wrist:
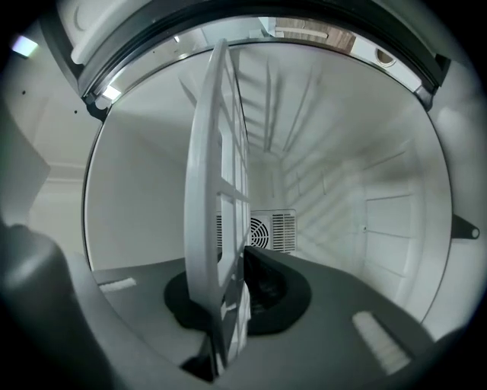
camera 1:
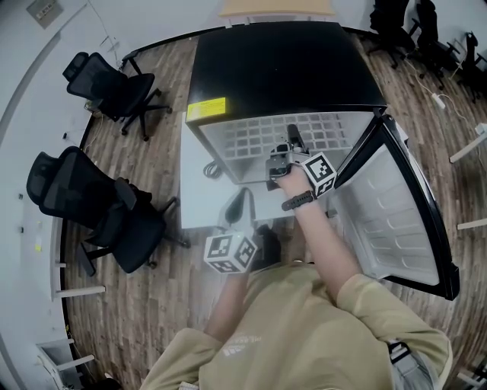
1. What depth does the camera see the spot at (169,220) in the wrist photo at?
Approx. 20 centimetres
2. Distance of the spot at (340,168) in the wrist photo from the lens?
Approx. 22 centimetres
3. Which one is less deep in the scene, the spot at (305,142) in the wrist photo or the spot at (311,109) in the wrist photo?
The spot at (311,109) in the wrist photo
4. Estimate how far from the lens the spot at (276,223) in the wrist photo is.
Approx. 24 centimetres
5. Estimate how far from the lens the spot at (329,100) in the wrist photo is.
Approx. 10 centimetres
